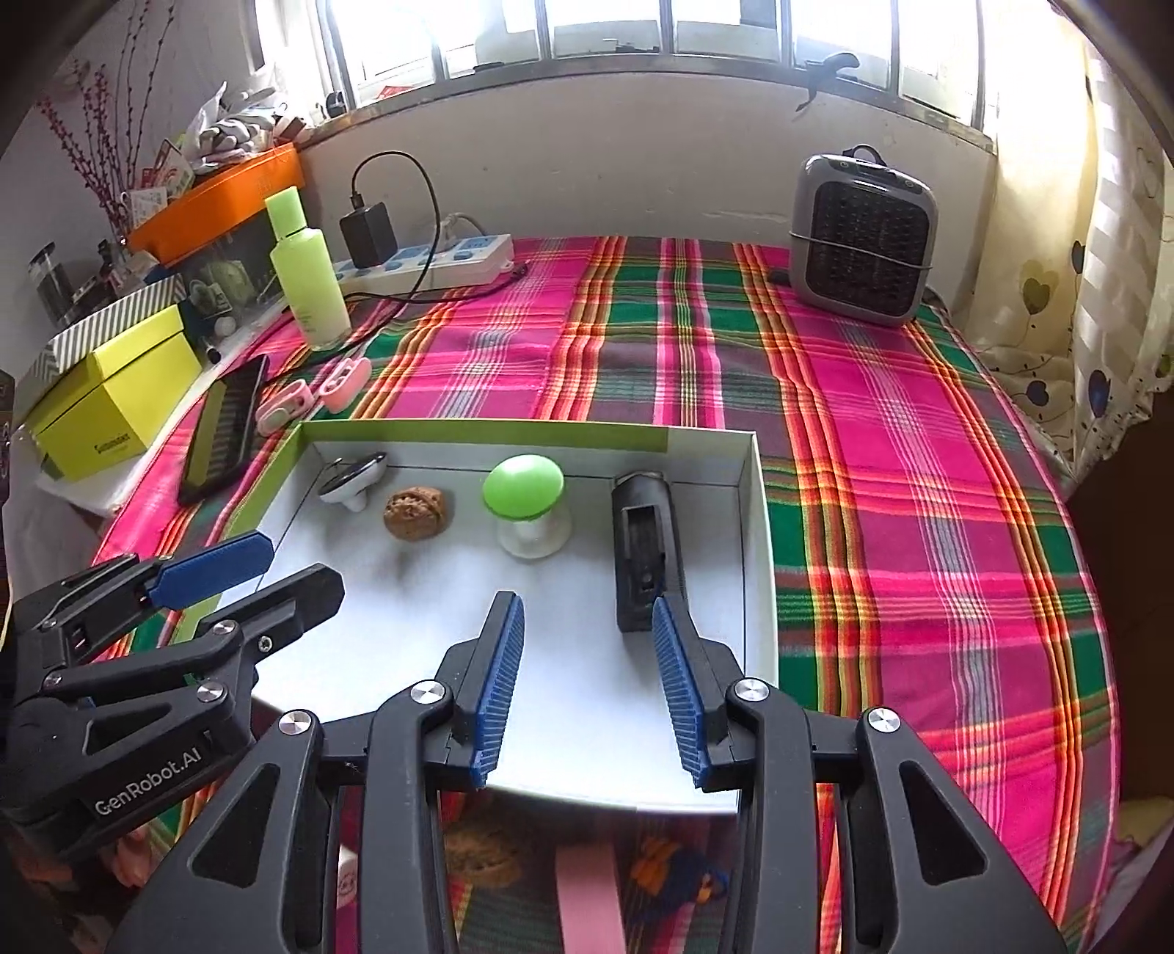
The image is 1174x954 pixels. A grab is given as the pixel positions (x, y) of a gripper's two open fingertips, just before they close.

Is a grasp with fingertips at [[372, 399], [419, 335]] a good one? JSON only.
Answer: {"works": false, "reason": "misses"}

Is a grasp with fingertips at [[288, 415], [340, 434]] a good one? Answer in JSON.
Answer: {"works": false, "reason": "misses"}

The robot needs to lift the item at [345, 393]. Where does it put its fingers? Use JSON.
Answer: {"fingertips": [[314, 424], [379, 357]]}

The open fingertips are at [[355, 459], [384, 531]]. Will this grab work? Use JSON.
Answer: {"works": false, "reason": "blocked"}

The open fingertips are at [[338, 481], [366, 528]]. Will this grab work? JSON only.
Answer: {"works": true}

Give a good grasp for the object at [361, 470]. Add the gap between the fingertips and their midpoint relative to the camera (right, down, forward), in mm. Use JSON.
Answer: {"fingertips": [[311, 508], [415, 489]], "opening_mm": 65, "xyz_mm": [-115, 3, 214]}

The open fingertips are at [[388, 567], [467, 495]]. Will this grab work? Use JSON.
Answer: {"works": true}

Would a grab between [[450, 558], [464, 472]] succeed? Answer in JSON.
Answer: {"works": false, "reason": "slips"}

